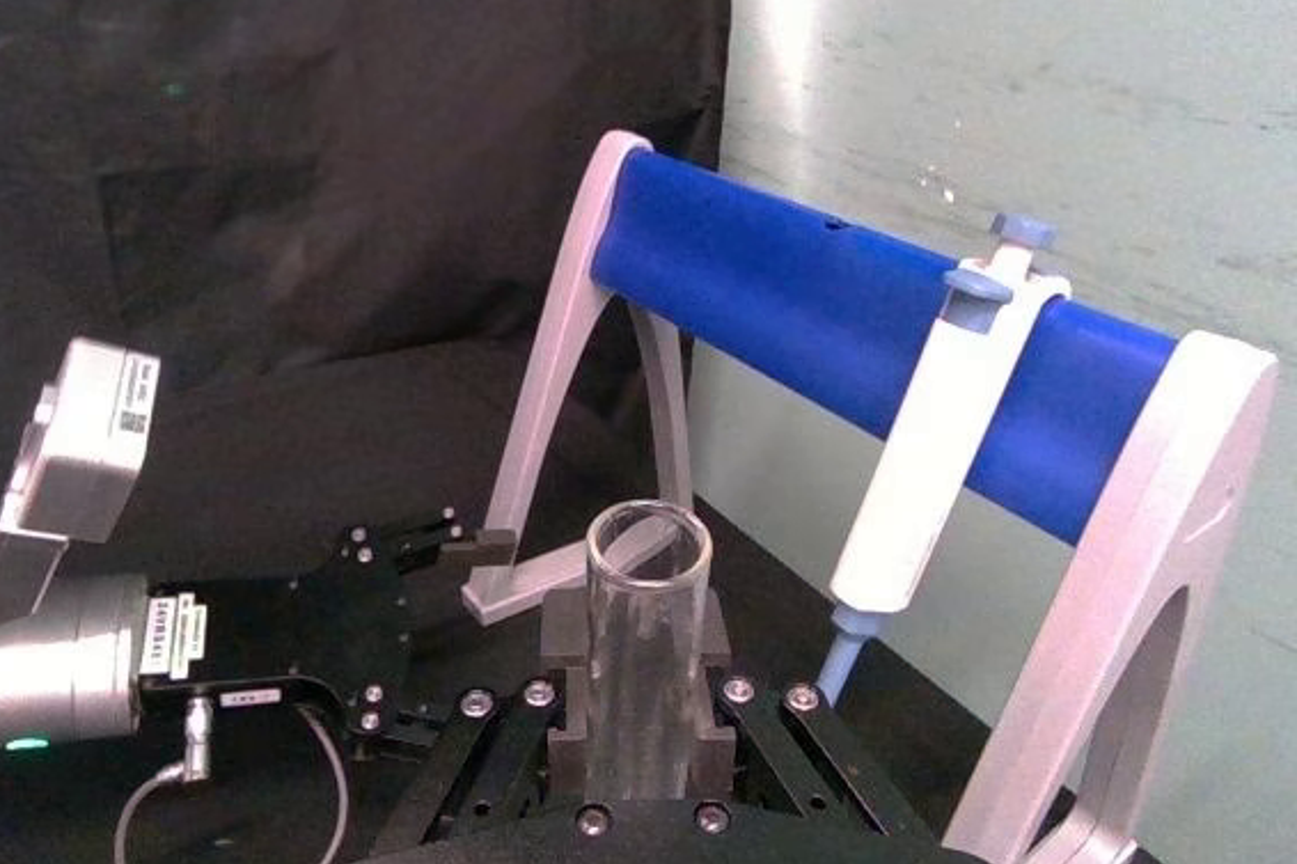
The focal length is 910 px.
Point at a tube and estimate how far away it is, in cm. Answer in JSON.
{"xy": [647, 546], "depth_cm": 14.1}
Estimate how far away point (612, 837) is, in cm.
9.5
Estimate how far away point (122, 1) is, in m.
0.607
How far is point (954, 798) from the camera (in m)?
0.442
